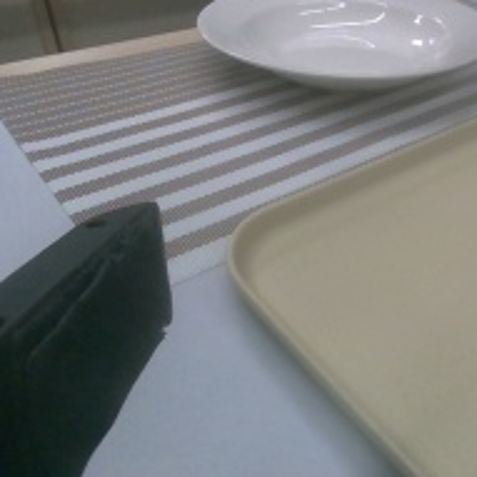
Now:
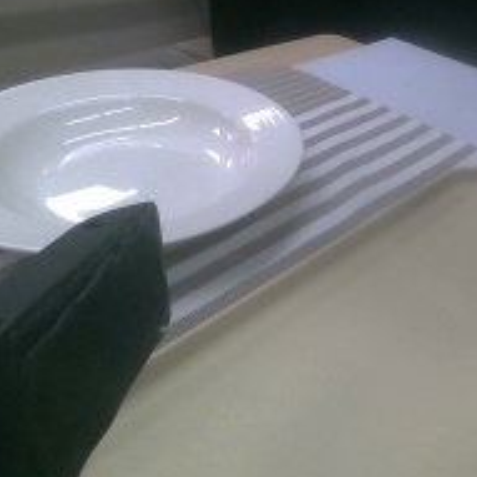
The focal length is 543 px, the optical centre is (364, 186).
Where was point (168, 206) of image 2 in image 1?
[382, 74]
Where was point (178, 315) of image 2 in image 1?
[411, 139]
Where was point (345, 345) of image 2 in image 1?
out of view
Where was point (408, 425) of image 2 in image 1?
out of view
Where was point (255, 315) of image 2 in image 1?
[475, 140]
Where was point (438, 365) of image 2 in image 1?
out of view
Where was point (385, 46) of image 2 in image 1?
out of view
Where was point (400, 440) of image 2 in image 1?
out of view
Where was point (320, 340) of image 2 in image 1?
out of view
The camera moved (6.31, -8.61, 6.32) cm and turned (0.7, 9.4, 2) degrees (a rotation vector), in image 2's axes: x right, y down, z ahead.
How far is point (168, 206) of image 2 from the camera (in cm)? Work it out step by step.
Match in image 1: (382, 74)
Lens distortion: small
Without the rotation = (382, 74) rotated by (-0.7, -9.4, -2) degrees = (289, 81)
Disparity in y = 81 - 206 = -125 px
Pixels from centre = 81 - 186 = -105 px
Depth = (focal length × move down - pixels from centre × move ahead) / disparity = (543 × (-8.61) - (-105) × 6.32) / (-125) = (-4675.23 - (-663.6)) / (-125) = -4011.63 / (-125) = 32.1 cm
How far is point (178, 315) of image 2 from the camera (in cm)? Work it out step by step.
Match in image 1: (411, 139)
Lens distortion: small
Without the rotation = (411, 139) rotated by (-0.7, -9.4, -2) degrees = (320, 146)
Disparity in y = 146 - 315 = -169 px
Pixels from centre = 146 - 186 = -40 px
Depth = (focal length × move down - pixels from centre × move ahead) / disparity = (543 × (-8.61) - (-40) × 6.32) / (-169) = (-4675.23 - (-252.8)) / (-169) = -4422.43 / (-169) = 26.2 cm
